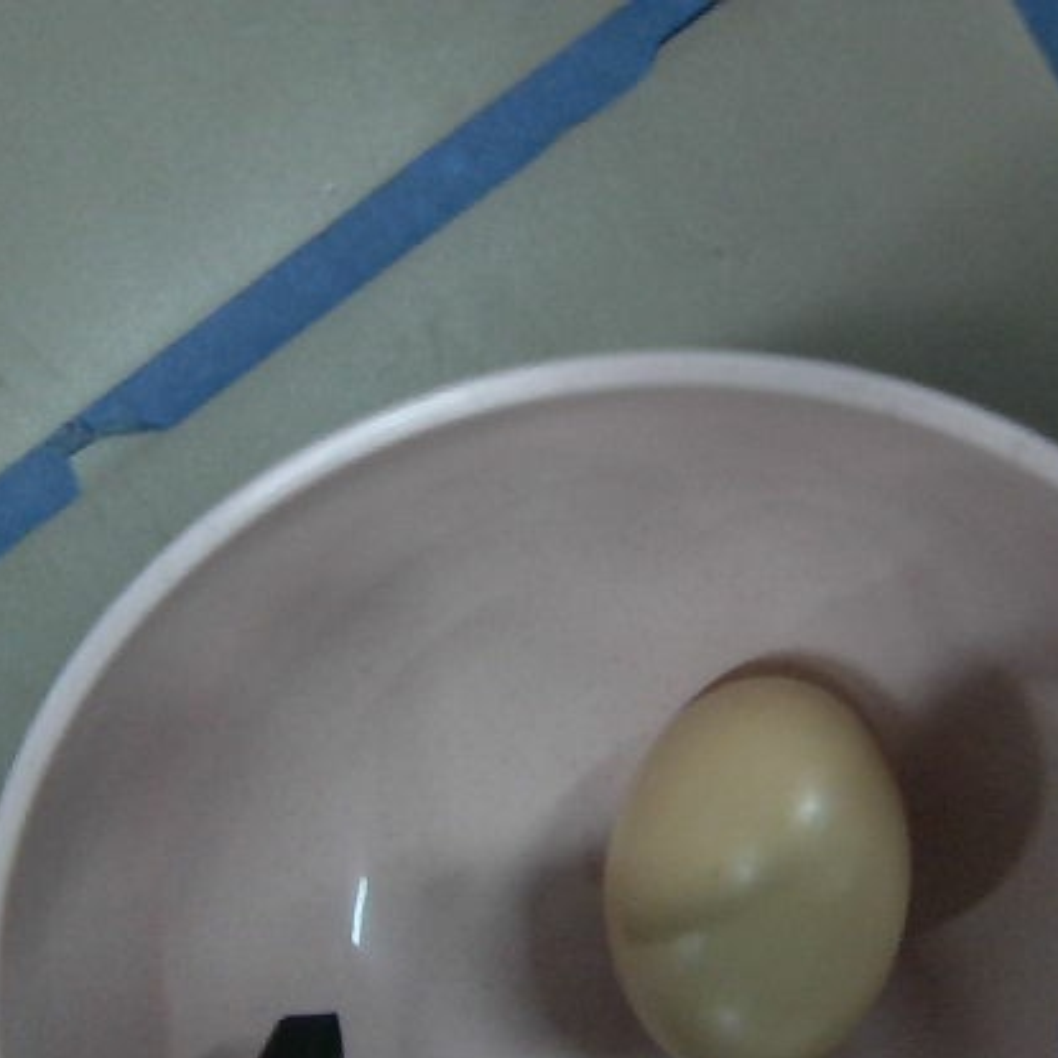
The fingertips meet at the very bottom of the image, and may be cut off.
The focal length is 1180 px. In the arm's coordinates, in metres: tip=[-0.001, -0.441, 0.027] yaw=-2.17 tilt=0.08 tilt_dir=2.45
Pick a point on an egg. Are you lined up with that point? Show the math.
Egg: at (758, 847)
Where the gripper would land: (695, 1040)
Offset right in the image ≈ 0.009 m
Offset up in the image ≈ 0.026 m
Image right, in the arm's axes = (cos(yaw), sin(yaw)) = (cos(-2.17), sin(-2.17)) = (-0.564, -0.826)
Image up, in the arm's axes = (-sin(yaw), cos(yaw)) = (0.826, -0.564)
Move = offset right · image right + offset up · image up = 0.009 · (-0.564, -0.826) + 0.026 · (0.826, -0.564) = (0.016, -0.022) m
Goal = tip + move = (-0.001, -0.441) + (0.016, -0.022) = (0.015, -0.463) m
Length of the move = √(0.016² + (-0.022)²) = 0.027 m
Lined up (within 0.02 m)? 0.027 ≥ 0.02, so no
